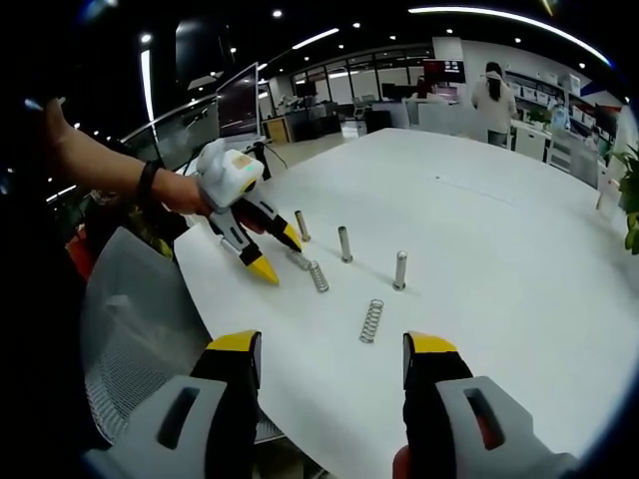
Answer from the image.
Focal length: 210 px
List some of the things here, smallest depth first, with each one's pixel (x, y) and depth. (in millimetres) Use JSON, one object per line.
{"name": "metal spring", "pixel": [373, 315], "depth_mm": 232}
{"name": "metal bolt", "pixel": [398, 283], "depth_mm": 254}
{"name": "metal spring", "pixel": [316, 272], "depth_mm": 300}
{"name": "metal bolt", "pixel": [346, 256], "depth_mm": 311}
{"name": "metal spring", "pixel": [295, 256], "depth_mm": 341}
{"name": "black monitor", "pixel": [238, 108], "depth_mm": 537}
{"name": "black monitor", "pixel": [390, 91], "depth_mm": 4033}
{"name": "black monitor", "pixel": [307, 89], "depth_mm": 4103}
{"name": "wooden cabinet", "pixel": [277, 128], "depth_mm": 4611}
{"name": "gray mesh chair", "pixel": [359, 107], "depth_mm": 4642}

